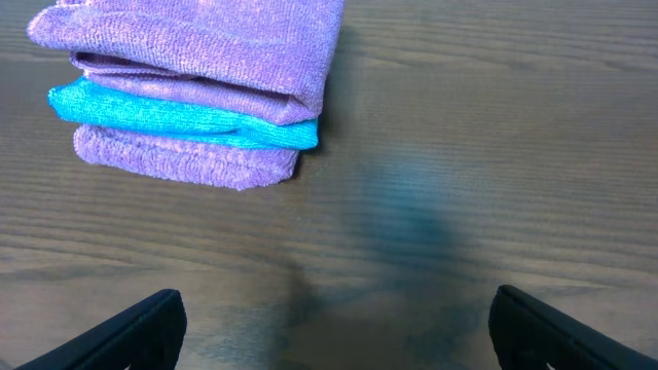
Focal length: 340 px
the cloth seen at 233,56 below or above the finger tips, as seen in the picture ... Above.
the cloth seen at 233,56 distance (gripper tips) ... 126 mm.
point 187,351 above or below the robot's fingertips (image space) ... Below.
